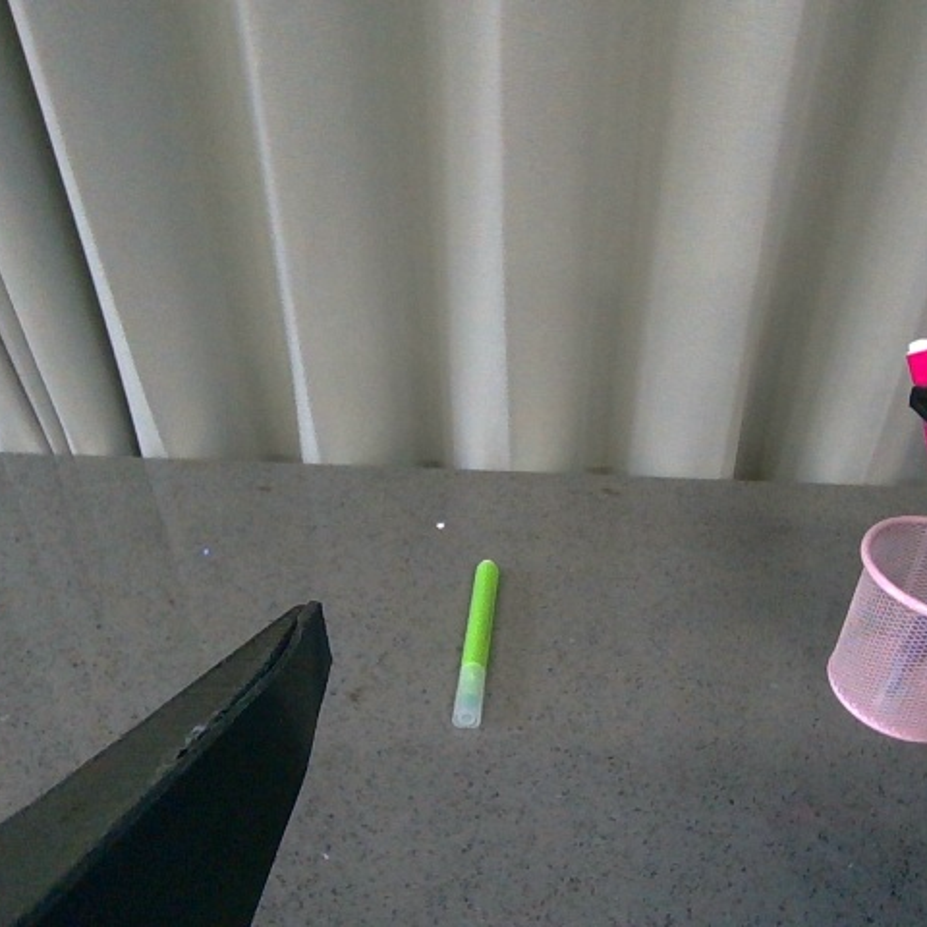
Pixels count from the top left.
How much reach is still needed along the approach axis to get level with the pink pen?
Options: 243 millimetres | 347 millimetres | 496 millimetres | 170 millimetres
243 millimetres
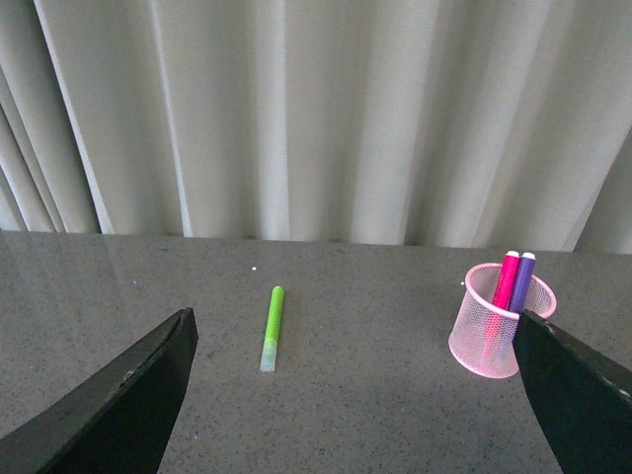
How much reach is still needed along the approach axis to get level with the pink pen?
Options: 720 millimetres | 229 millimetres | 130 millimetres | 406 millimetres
229 millimetres
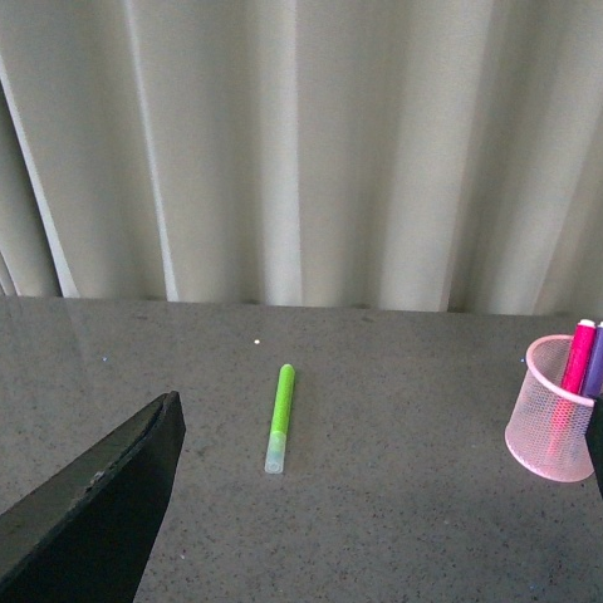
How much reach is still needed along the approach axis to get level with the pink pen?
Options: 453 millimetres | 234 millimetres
234 millimetres
